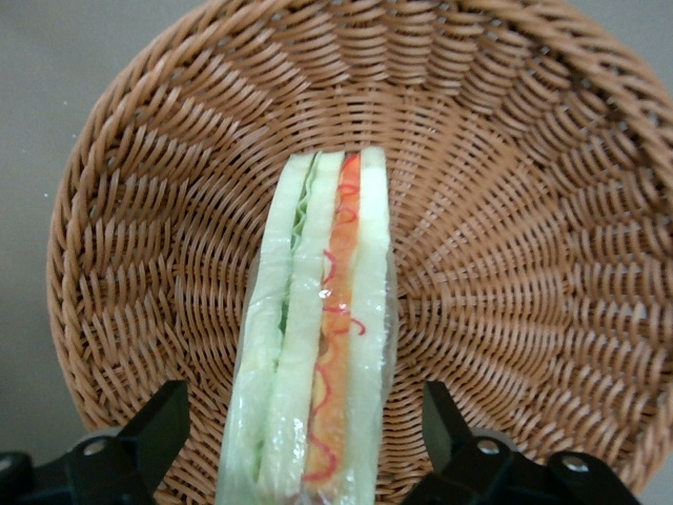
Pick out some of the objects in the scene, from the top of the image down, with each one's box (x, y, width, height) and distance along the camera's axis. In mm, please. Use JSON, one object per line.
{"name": "brown wicker basket", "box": [48, 0, 625, 504], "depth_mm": 198}
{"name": "wrapped sandwich", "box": [217, 147, 179, 358], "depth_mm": 135}

